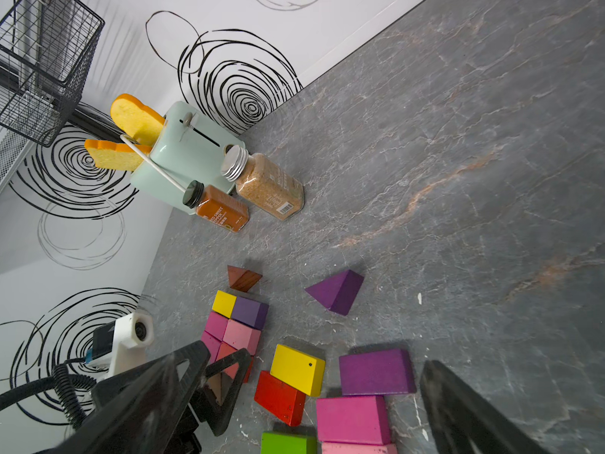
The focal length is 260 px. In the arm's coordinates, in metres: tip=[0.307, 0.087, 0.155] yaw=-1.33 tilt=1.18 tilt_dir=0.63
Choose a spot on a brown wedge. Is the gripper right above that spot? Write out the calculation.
Brown wedge: pixel (242, 277)
Going straight down, the gripper lands at: (439, 388)
Offset right in the image: about -0.221 m
Offset up in the image: about 0.132 m
Image right, in the arm's axes = (cos(yaw), sin(yaw)) = (cos(-1.33), sin(-1.33)) = (0.238, -0.971)
Image up, in the arm's axes = (-sin(yaw), cos(yaw)) = (0.971, 0.238)
Move = offset right * image right + offset up * image up = -0.221 * (0.238, -0.971) + 0.132 * (0.971, 0.238) = (0.076, 0.246) m
Goal = tip + move = (0.307, 0.087) + (0.076, 0.246) = (0.383, 0.333) m
Length of the move = sqrt(0.076^2 + 0.246^2) = 0.257 m
Lined up (within 0.02 m)? 0.257 >= 0.02, so no
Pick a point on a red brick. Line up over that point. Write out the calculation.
Red brick: pixel (280, 397)
Going straight down, the gripper lands at: (439, 388)
Offset right in the image: about -0.150 m
Offset up in the image: about -0.004 m
Image right, in the arm's axes = (cos(yaw), sin(yaw)) = (cos(-1.33), sin(-1.33)) = (0.238, -0.971)
Image up, in the arm's axes = (-sin(yaw), cos(yaw)) = (0.971, 0.238)
Move = offset right * image right + offset up * image up = -0.150 * (0.238, -0.971) + (-0.004) * (0.971, 0.238) = (-0.040, 0.145) m
Goal = tip + move = (0.307, 0.087) + (-0.040, 0.145) = (0.267, 0.232) m
Length of the move = sqrt((-0.040)^2 + 0.145^2) = 0.150 m
Lined up before moving (within 0.02 m)? 0.150 >= 0.02, so no
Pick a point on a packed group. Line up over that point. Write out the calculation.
Packed group: pixel (236, 324)
Going straight down, the gripper lands at: (439, 388)
Offset right in the image: about -0.241 m
Offset up in the image: about 0.076 m
Image right, in the arm's axes = (cos(yaw), sin(yaw)) = (cos(-1.33), sin(-1.33)) = (0.238, -0.971)
Image up, in the arm's axes = (-sin(yaw), cos(yaw)) = (0.971, 0.238)
Move = offset right * image right + offset up * image up = -0.241 * (0.238, -0.971) + 0.076 * (0.971, 0.238) = (0.016, 0.252) m
Goal = tip + move = (0.307, 0.087) + (0.016, 0.252) = (0.323, 0.339) m
Length of the move = sqrt(0.016^2 + 0.252^2) = 0.253 m
Lined up before moving (within 0.02 m)? 0.253 >= 0.02, so no
